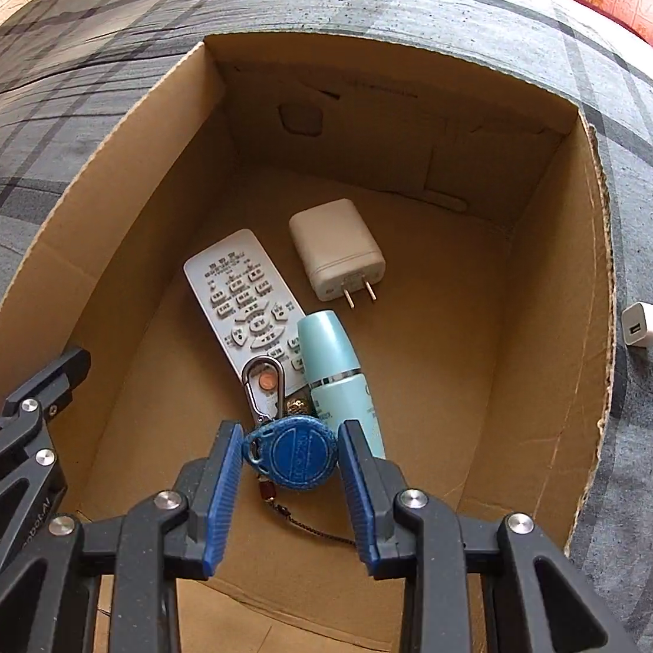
Flicking between left and right images of a stereo camera here, which would appear to jump more: the blue key fob or the carabiner?
=> the blue key fob
If pixels are streamed from the bottom row upward, does the teal tube arrive before the white plug charger?
=> yes
